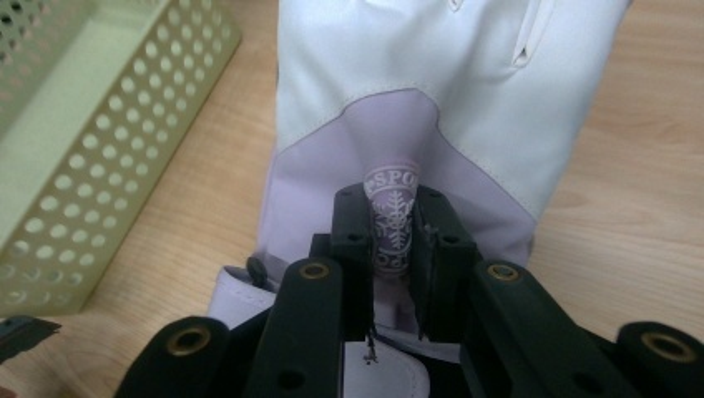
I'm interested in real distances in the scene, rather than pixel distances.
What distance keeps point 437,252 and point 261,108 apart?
0.258 meters

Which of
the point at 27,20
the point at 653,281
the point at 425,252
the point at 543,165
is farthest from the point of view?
the point at 27,20

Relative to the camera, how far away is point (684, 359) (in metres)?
0.051

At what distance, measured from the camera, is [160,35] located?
25.1 cm

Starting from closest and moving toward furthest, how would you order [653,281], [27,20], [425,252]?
[425,252] → [653,281] → [27,20]

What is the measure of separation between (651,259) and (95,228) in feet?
1.179

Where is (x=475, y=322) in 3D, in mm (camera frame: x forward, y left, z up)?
(70, -24, -24)

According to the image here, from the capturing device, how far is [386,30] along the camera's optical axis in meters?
0.092

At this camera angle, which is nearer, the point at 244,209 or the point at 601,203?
the point at 601,203

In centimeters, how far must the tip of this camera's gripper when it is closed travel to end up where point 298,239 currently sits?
2.6

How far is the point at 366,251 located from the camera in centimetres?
7.5

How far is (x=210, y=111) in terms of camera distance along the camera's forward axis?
0.309 meters

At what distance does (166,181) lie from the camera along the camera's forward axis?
11.58 inches

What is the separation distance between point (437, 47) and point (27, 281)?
0.904 feet

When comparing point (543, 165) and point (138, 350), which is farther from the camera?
point (138, 350)

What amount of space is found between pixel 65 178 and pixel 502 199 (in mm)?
253

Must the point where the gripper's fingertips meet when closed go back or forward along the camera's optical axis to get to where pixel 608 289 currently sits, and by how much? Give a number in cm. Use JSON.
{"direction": "forward", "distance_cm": 9.3}

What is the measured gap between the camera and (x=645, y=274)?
204 mm

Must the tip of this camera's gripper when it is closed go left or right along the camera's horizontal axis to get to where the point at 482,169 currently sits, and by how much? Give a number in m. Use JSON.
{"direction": "right", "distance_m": 0.030}

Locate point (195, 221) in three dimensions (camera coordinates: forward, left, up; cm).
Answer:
(27.7, 12.0, -1.8)

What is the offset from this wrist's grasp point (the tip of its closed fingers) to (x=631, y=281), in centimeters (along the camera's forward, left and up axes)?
(9.2, -15.1, -4.1)

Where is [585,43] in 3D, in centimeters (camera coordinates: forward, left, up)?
(9.4, -6.2, 4.1)

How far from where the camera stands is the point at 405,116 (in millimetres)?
98

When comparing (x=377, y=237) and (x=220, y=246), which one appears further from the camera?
(x=220, y=246)

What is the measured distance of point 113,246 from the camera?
0.275 m

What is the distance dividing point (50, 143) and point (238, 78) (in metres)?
0.191

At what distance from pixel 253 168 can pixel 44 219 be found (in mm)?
134
